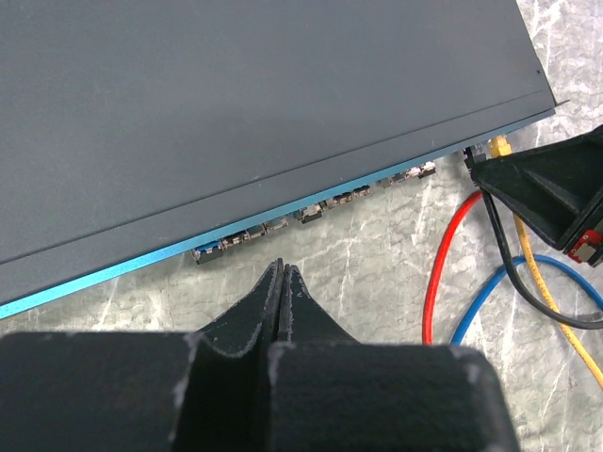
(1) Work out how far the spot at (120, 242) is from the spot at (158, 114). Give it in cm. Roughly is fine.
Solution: The distance is about 6 cm.
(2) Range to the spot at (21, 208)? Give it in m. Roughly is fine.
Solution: I'd say 0.15 m.
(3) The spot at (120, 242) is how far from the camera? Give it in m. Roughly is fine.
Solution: Around 0.16 m.
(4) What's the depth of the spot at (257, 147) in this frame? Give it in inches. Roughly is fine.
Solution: Depth: 7 in.
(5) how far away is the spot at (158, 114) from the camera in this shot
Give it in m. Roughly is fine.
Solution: About 0.17 m.
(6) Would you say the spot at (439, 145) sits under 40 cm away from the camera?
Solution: yes
